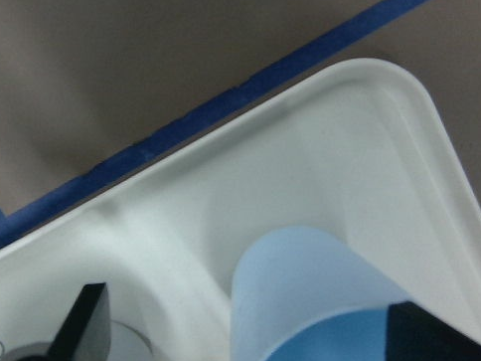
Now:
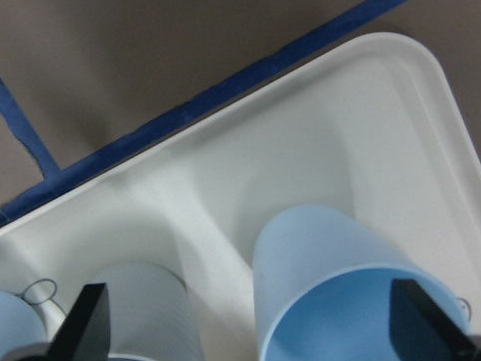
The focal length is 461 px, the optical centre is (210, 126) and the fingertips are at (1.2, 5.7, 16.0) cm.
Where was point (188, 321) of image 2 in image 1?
out of view
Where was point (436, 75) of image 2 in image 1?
[425, 105]
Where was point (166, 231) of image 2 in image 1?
[127, 281]
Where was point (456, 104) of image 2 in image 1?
[448, 136]
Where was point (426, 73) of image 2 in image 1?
[414, 102]
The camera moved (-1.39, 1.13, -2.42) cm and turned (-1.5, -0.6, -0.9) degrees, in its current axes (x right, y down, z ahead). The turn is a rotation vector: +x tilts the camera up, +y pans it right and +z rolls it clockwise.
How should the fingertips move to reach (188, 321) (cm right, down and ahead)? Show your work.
Same point in image 1: out of view, so can't triangulate
Estimated depth ≈ 20.8 cm
Right of the camera = (x - centre x) × depth / focal length = (188 - 210) × 20.8 / 461 = -1.0 cm
Down from the camera = (y - centre y) × depth / focal length = (321 - 126) × 20.8 / 461 = 8.8 cm
From the fingertips = (right, down, depth) - fingertips = (-1.0, 8.8, 20.8) - (1.2, 5.7, 16.0) = (-2.2, 3.1, 4.8) cm
If I closed now, would that point be between the fingertips? no
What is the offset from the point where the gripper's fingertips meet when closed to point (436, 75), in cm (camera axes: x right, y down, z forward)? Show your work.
Same point in image 1: (425, 105)
Lens distortion: small
With the camera's turn undone = (425, 105) rotated by (1.5, 0.6, 0.9) degrees = (432, 96)
Shift in y = 96 - 75 = 21 px
Pixels from centre = 96 - 126 = -30 px
Depth = (focal length × move down - pixels from centre × move ahead) / shift = (461 × 1.13 - (-30) × (-2.42)) / 21 = (520.93 - 72.6) / 21 = 448.33 / 21 = 21.3 cm
Right of the camera = (x - centre x) × depth / focal length = (436 - 210) × 21.3 / 461 = 10.4 cm
Down from the camera = (y - centre y) × depth / focal length = (75 - 126) × 21.3 / 461 = -2.4 cm
From the fingertips = (right, down, depth) - fingertips = (10.4, -2.4, 21.3) - (1.2, 5.7, 16.0) = (9.2, -8.1, 5.3) cm
If I closed now, would that point be between the fingertips? no
